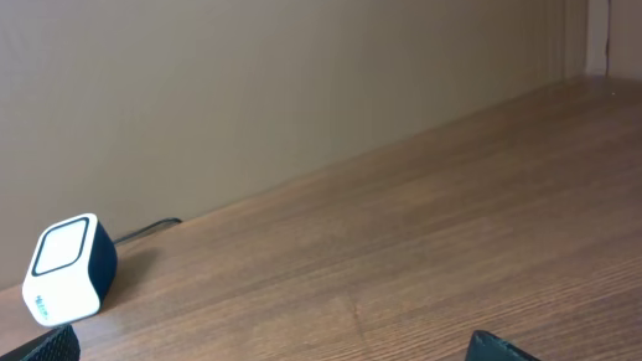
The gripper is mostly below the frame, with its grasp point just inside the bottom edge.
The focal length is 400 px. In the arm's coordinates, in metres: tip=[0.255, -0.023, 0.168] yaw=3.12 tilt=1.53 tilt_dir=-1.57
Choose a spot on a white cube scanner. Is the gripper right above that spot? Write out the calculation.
White cube scanner: pixel (70, 277)
Spot straight below the gripper: below the image
Gap right in the image ≈ -0.296 m
Gap up in the image ≈ 0.306 m
Image right, in the arm's axes = (cos(yaw), sin(yaw)) = (cos(3.12), sin(3.12)) = (-1.000, 0.022)
Image up, in the arm's axes = (-sin(yaw), cos(yaw)) = (-0.022, -1.000)
Move = gap right · image right + gap up · image up = -0.296 · (-1.000, 0.022) + 0.306 · (-0.022, -1.000) = (0.289, -0.313) m
Goal = tip + move = (0.255, -0.023) + (0.289, -0.313) = (0.544, -0.336) m
Length of the move = √(0.289² + (-0.313)²) = 0.426 m
Lined up (within 0.02 m)? 0.426 ≥ 0.02, so no
